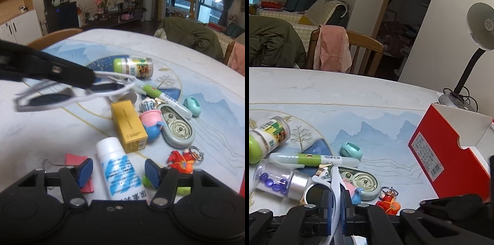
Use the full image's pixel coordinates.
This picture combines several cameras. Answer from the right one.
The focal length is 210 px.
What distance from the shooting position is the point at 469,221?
0.172m

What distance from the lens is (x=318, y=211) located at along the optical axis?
0.100m

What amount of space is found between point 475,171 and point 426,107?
386 mm

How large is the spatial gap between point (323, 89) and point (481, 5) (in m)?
0.513

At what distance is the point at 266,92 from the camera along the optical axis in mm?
427

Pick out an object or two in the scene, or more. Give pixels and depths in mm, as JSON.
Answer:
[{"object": "bead vial", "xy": [279, 180], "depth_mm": 230}, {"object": "open red box", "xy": [444, 155], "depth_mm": 360}, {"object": "lamp", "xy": [486, 26], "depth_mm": 510}, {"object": "white-framed sunglasses", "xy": [336, 183], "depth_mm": 143}]

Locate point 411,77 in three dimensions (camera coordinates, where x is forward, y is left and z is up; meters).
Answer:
(1.287, -0.257, 0.280)

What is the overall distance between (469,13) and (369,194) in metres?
0.580

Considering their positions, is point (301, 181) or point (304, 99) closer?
point (301, 181)

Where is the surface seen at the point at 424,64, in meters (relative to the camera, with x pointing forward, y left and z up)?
(1.197, -0.318, 0.344)

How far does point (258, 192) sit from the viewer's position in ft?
0.778

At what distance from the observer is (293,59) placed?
1075mm

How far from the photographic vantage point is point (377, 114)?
51.3 cm

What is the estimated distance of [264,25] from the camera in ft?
3.178

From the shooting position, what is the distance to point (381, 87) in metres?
0.657

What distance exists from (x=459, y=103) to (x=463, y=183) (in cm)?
50.8

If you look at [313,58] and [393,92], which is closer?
[393,92]

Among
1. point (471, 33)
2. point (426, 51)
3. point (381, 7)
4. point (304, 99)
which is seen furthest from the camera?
point (381, 7)
